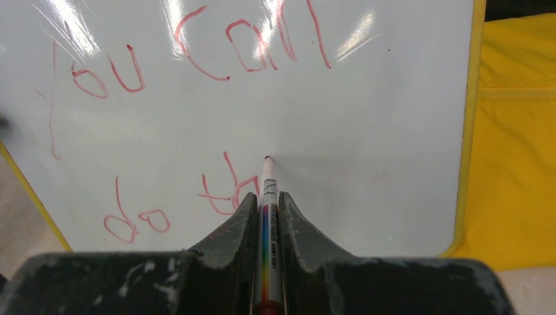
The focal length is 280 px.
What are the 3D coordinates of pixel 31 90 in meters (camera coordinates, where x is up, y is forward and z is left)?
(0.049, 0.200, 0.176)

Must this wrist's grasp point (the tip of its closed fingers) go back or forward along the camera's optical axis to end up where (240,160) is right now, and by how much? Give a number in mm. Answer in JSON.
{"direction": "forward", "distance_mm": 59}

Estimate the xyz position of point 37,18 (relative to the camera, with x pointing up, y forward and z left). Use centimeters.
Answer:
(9.0, 17.9, 15.4)

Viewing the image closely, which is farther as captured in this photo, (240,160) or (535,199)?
(535,199)

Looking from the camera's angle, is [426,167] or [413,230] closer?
[426,167]

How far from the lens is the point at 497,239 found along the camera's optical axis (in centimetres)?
22.2

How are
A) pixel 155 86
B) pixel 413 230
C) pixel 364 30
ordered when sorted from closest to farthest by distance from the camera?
pixel 364 30 < pixel 155 86 < pixel 413 230

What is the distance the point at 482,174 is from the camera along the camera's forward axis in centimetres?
23.4

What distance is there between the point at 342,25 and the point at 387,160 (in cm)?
9.3

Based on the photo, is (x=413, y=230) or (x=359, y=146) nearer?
(x=359, y=146)

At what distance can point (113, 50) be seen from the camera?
0.600 feet

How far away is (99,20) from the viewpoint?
0.176 metres

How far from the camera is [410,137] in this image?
0.610 feet

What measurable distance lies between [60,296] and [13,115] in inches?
10.06

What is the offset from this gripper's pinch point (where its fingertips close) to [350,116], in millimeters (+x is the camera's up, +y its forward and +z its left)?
(48, 35, -51)

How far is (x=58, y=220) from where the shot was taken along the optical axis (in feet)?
0.832

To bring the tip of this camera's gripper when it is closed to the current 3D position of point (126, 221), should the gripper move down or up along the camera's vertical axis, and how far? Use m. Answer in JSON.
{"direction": "down", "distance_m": 0.034}

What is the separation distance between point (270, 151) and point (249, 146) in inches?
0.60

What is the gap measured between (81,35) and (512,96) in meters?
0.354

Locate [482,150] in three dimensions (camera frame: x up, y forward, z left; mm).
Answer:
(7, 241, -175)

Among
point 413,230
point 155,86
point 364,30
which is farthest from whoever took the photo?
point 413,230

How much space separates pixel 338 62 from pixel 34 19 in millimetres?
195

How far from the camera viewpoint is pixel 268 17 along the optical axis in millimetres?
165

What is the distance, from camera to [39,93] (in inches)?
7.89

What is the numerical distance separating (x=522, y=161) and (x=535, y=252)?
74mm

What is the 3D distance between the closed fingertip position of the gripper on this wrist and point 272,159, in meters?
0.059

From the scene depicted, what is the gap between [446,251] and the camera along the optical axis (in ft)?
0.732
